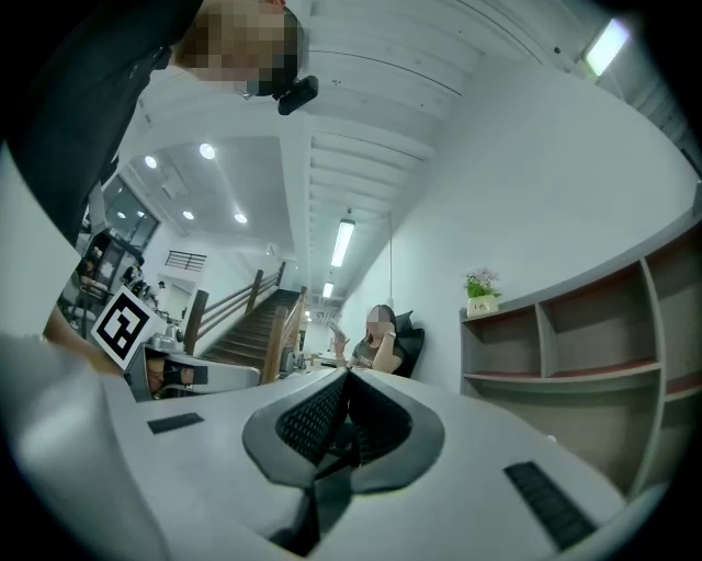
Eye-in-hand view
(1) What distance is the spot at pixel [318, 295] from the camera at?
Solution: 444 centimeters
(2) Which one is deeper in the image, the spot at pixel [301, 178] or the spot at pixel [328, 256]?
Solution: the spot at pixel [328, 256]
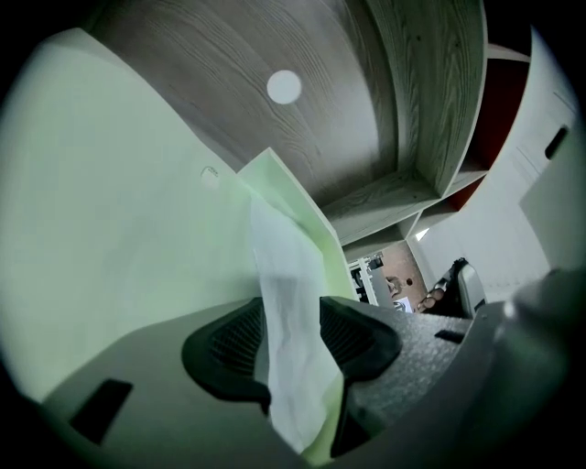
(3) What distance is the spot at pixel [280, 135] from the camera at?
Solution: 21 centimeters
(4) Which one is deeper in the image, the spot at pixel [349, 204] or the spot at pixel [366, 287]?
Solution: the spot at pixel [366, 287]
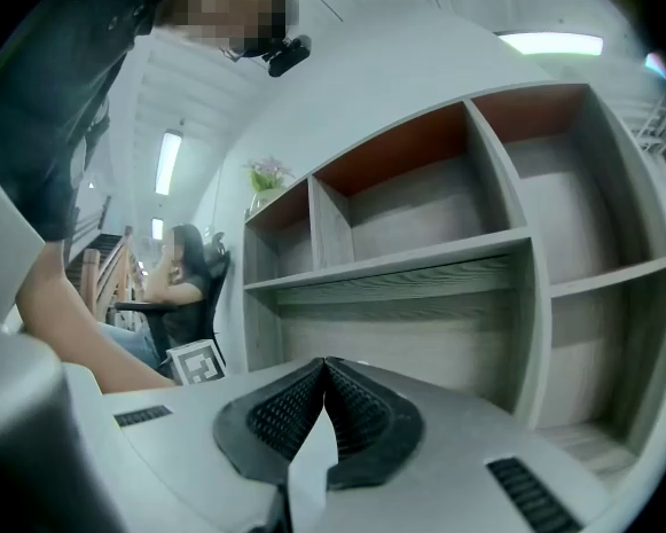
(5) What distance is the spot at pixel [346, 238] from the camera at?
Solution: 40 centimeters
(6) Which one is deeper in the image, the spot at pixel [271, 319] or the spot at pixel [190, 149]?
Solution: the spot at pixel [190, 149]
